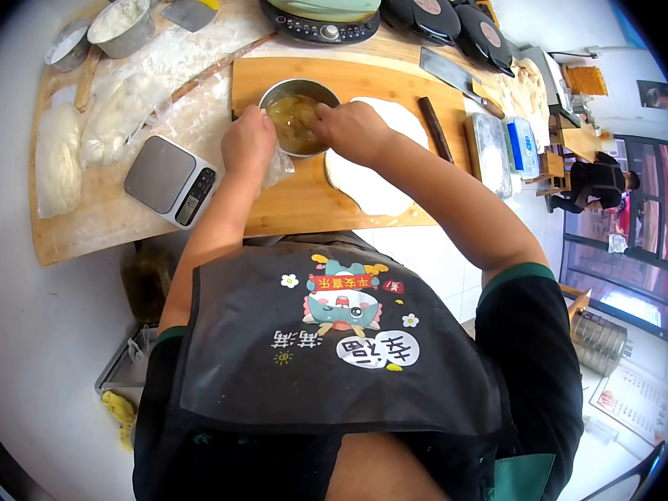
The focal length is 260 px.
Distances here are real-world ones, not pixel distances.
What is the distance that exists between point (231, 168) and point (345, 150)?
16.2 centimetres

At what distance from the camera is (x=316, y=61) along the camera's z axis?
452 mm

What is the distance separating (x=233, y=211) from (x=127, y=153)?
305 mm

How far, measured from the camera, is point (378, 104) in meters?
0.50

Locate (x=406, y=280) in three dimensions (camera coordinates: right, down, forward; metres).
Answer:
(0.082, 0.033, 0.282)

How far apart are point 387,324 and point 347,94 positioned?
0.47m

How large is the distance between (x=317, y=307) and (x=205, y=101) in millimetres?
456

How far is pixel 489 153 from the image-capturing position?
583 mm

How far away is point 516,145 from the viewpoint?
61.2 cm

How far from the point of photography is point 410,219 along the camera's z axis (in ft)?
1.87

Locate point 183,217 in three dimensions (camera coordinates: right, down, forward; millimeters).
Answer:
(-279, -65, 418)

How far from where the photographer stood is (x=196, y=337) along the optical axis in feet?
0.59

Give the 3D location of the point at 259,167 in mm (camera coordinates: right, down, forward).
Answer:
(-104, -119, 340)

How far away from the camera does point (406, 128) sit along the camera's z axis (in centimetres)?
51.8

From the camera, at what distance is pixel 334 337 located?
209 mm

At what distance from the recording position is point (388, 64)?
0.51m

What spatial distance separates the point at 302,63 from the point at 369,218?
37.8 cm
